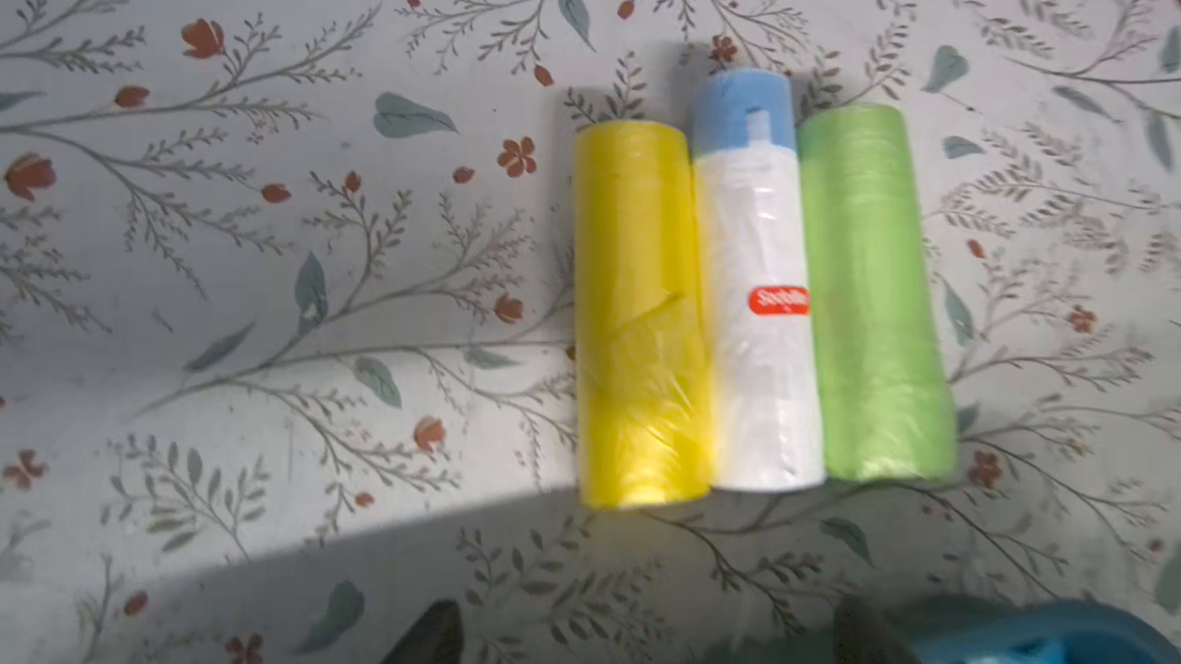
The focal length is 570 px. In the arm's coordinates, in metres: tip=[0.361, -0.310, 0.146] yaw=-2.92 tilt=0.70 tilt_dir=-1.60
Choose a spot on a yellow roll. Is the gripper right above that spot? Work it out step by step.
Yellow roll: at (641, 343)
Going straight down, the gripper lands at: (575, 515)
Offset right in the picture ≈ 0.017 m
Offset up in the picture ≈ 0.058 m
Picture right, in the arm's axes = (cos(yaw), sin(yaw)) = (cos(-2.92), sin(-2.92)) = (-0.976, -0.220)
Picture up, in the arm's axes = (-sin(yaw), cos(yaw)) = (0.220, -0.976)
Move = offset right · picture right + offset up · picture up = 0.017 · (-0.976, -0.220) + 0.058 · (0.220, -0.976) = (-0.004, -0.060) m
Goal = tip + move = (0.361, -0.310) + (-0.004, -0.060) = (0.357, -0.370) m
Distance to move = √((-0.004)² + (-0.060)²) = 0.060 m
Lined up (within 0.02 m)? 0.060 ≥ 0.02, so no
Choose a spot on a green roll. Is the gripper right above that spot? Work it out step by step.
Green roll: at (882, 379)
Going straight down, the gripper lands at: (575, 515)
Offset right in the picture ≈ 0.104 m
Offset up in the picture ≈ 0.046 m
Picture right, in the arm's axes = (cos(yaw), sin(yaw)) = (cos(-2.92), sin(-2.92)) = (-0.976, -0.220)
Picture up, in the arm's axes = (-sin(yaw), cos(yaw)) = (0.220, -0.976)
Move = offset right · picture right + offset up · picture up = 0.104 · (-0.976, -0.220) + 0.046 · (0.220, -0.976) = (-0.091, -0.068) m
Goal = tip + move = (0.361, -0.310) + (-0.091, -0.068) = (0.270, -0.378) m
Distance to move = √((-0.091)² + (-0.068)²) = 0.114 m
Lined up (within 0.02 m)? 0.114 ≥ 0.02, so no
